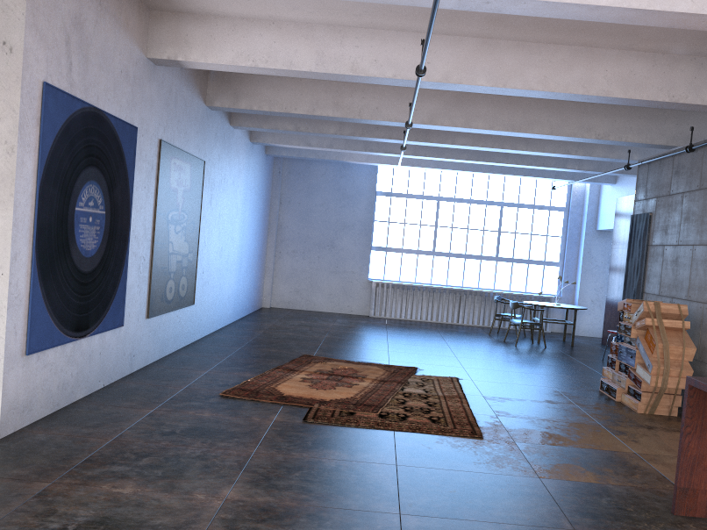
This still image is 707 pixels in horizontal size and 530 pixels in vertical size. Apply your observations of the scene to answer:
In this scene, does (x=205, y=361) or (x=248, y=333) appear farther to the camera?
(x=248, y=333)

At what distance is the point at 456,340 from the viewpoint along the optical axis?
15.0 m

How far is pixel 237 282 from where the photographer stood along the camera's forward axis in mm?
14956

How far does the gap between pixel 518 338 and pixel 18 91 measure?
1251 cm

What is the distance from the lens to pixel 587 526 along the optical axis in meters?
4.89

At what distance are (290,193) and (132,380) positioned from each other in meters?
10.7

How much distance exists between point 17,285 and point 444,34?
4.99m

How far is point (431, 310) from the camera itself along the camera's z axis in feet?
60.3

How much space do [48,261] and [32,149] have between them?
0.93m

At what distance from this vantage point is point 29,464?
5.23 metres

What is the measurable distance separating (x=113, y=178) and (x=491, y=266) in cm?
1237

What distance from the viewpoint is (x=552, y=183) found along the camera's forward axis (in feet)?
60.9

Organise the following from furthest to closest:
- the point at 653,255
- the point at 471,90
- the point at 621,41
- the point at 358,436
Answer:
the point at 653,255 → the point at 471,90 → the point at 621,41 → the point at 358,436

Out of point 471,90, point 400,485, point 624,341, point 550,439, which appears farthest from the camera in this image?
point 624,341

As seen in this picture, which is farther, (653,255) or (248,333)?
(248,333)

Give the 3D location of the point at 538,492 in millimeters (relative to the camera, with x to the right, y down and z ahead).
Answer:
(1329, 1637, 5512)

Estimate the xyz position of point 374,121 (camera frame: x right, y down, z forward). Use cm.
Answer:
(31, -208, 1132)

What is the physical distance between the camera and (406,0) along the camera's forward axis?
5.73 m

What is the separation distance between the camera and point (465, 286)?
18690 millimetres

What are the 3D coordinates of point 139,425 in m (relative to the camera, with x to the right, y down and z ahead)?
(-1.80, 1.34, 6.51)

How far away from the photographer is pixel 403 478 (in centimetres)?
559

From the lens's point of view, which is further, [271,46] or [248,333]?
[248,333]

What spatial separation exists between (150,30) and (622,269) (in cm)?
1084
